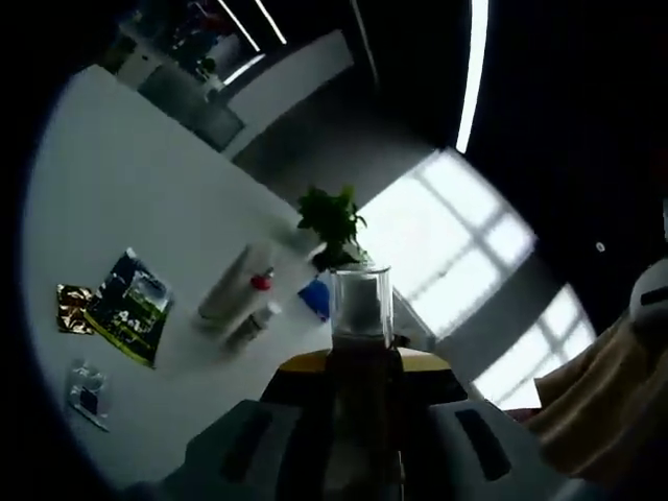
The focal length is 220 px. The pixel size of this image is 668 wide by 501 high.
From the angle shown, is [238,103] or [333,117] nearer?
[238,103]

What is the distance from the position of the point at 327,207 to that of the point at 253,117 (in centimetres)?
214.4

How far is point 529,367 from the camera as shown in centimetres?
165.4

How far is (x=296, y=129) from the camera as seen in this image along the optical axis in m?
2.846

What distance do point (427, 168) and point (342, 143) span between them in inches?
45.56

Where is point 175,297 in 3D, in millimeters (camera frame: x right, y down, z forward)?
(-295, 68, 268)

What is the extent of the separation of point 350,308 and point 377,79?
3359mm

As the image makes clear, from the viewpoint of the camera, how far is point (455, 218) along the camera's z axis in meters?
2.247

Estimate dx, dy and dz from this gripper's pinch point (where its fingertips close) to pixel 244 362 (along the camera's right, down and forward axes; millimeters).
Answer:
(-189, 132, 189)

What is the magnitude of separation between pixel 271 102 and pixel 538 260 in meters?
3.657

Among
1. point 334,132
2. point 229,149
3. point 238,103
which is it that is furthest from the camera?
point 334,132

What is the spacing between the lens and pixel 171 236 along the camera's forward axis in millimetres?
335

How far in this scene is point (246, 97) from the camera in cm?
181.5

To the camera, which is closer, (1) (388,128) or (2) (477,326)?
(2) (477,326)

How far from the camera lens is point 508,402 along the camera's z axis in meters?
1.625

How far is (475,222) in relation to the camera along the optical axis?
217.9 cm

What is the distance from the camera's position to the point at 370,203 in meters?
2.507

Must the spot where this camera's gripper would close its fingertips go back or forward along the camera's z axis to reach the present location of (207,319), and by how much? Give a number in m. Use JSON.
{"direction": "forward", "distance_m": 0.153}

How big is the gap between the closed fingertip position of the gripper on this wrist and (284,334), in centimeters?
41.5

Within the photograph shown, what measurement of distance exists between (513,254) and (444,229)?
0.863 meters

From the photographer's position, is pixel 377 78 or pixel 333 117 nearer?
pixel 377 78

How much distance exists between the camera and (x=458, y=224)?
87.65 inches

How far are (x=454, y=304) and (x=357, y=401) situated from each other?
2277 mm

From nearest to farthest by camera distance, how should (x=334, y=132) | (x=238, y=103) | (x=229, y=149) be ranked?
(x=238, y=103) → (x=229, y=149) → (x=334, y=132)

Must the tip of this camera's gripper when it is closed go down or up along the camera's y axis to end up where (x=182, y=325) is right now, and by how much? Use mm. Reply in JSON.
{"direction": "down", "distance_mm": 54}

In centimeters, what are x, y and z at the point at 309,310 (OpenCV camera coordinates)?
(-14.9, 17.3, 68.6)

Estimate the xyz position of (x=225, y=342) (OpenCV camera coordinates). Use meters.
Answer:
(-0.222, 0.147, 0.309)
